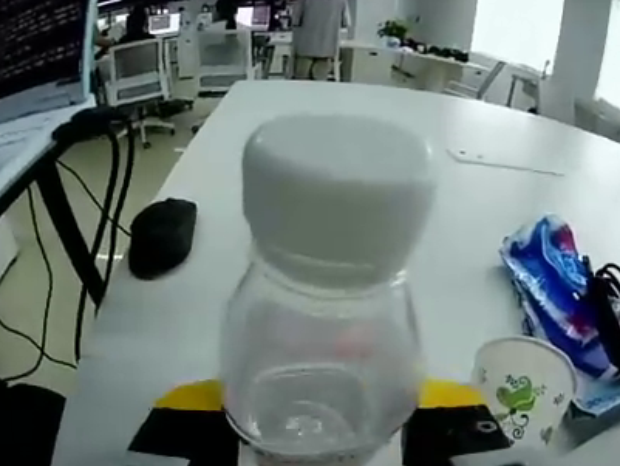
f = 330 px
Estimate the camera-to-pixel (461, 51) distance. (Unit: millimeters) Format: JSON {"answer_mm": 2950}
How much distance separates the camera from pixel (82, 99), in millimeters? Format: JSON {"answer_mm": 183}
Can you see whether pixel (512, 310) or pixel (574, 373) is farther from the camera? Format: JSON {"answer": "pixel (512, 310)"}
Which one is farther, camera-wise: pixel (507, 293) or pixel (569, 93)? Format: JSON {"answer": "pixel (569, 93)"}
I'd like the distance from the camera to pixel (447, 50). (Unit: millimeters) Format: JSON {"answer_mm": 2957}
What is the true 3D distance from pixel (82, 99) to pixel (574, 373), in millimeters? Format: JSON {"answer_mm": 373}
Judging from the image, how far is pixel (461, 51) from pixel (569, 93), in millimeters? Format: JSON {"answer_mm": 2075}
